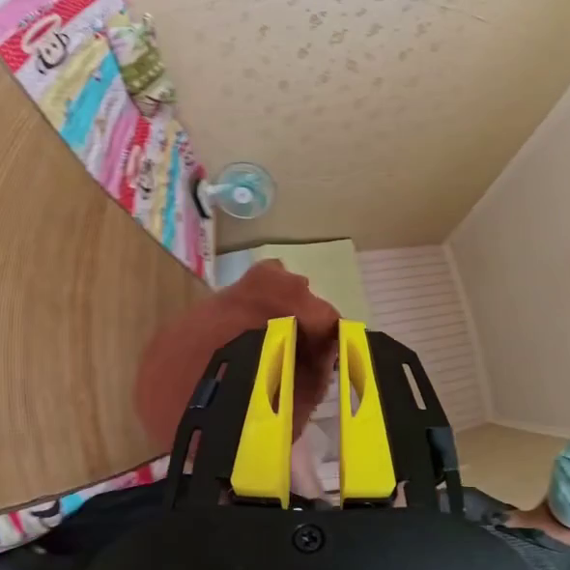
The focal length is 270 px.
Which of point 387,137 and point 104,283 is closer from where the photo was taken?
point 104,283

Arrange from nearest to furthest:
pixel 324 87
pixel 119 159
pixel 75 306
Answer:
1. pixel 75 306
2. pixel 119 159
3. pixel 324 87

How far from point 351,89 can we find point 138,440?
1.891 m

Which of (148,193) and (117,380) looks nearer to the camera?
(117,380)

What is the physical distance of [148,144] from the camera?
1.077 meters

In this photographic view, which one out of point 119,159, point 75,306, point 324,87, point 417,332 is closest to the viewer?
point 75,306

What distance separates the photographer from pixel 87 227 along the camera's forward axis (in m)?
0.664

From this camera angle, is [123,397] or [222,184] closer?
[123,397]

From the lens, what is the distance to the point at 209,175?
6.068 feet

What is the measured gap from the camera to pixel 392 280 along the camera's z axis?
119.01 inches

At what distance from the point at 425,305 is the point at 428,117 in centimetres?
207.9

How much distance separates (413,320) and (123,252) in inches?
112.89

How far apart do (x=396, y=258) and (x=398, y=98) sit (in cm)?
204.3

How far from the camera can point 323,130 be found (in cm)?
164.7

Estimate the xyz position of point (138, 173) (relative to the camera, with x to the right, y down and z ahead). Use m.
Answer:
(-0.593, -0.461, 0.988)

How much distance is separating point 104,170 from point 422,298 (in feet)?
10.258

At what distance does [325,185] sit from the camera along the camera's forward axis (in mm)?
2166

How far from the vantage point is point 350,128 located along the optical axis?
1.634 metres

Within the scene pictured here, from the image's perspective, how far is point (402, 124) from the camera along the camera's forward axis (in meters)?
1.596

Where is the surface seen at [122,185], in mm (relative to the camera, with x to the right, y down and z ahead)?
(-585, -367, 868)

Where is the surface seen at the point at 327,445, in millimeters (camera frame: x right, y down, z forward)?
(418, 1653, 2467)

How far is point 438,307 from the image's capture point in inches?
113.07

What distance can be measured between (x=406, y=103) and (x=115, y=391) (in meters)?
2.041
